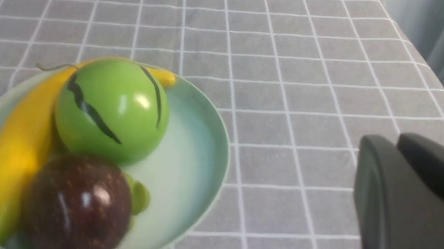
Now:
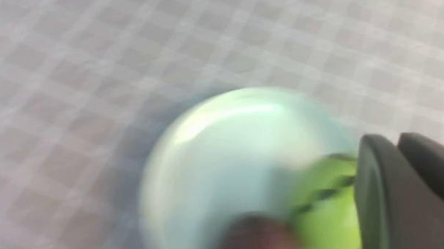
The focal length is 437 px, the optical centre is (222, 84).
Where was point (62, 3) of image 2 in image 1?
out of view
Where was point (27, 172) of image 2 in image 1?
out of view
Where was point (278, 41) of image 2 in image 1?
[108, 10]
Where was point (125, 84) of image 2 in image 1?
out of view
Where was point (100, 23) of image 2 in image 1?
out of view
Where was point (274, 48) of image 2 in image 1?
[105, 16]
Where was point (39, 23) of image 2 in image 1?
out of view
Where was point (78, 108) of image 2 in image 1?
out of view
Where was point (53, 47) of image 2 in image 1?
out of view
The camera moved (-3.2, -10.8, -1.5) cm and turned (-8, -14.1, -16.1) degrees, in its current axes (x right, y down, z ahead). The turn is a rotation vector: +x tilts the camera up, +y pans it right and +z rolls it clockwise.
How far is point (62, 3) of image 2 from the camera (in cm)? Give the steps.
In image 1: out of view, so can't triangulate
Depth by eye ≈ 46.7 cm
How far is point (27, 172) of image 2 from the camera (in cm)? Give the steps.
In image 1: out of view, so can't triangulate
Depth by eye ≈ 36.4 cm
